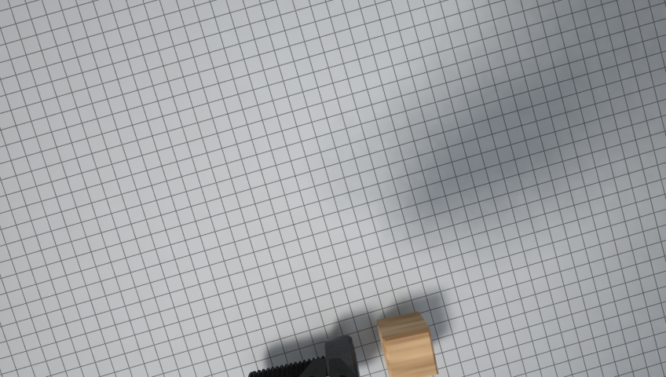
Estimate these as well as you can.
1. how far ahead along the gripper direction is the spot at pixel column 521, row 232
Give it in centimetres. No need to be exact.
Roughly 8 cm.
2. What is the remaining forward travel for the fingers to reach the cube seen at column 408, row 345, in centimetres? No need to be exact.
Close to 5 cm.
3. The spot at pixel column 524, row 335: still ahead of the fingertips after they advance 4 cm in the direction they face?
Yep
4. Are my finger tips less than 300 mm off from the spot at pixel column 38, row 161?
Yep
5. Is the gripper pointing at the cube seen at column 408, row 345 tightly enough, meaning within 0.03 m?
Nope
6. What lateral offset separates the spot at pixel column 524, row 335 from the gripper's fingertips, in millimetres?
117 mm to the right, more or less.
